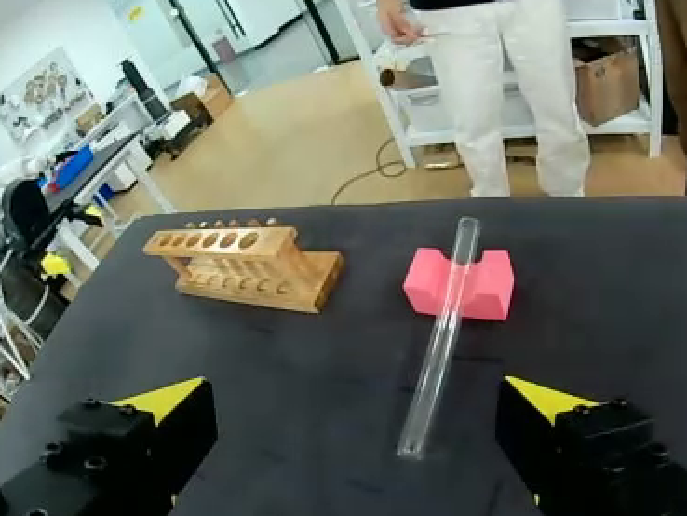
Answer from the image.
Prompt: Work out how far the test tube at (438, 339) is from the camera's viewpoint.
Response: 29.2 centimetres

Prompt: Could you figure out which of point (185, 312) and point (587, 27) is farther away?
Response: Point (587, 27)

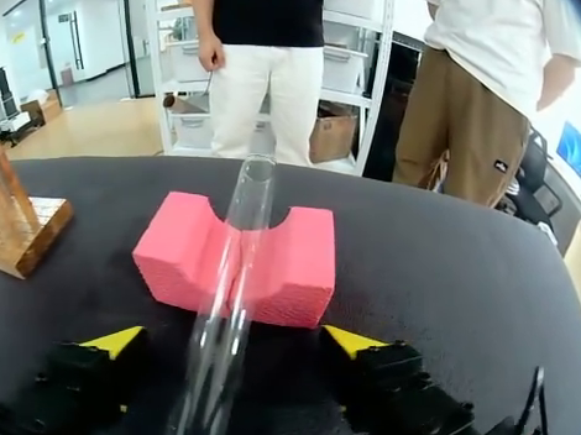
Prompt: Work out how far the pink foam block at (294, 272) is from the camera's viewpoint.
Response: 9.3 centimetres

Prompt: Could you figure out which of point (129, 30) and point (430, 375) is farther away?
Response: Point (129, 30)

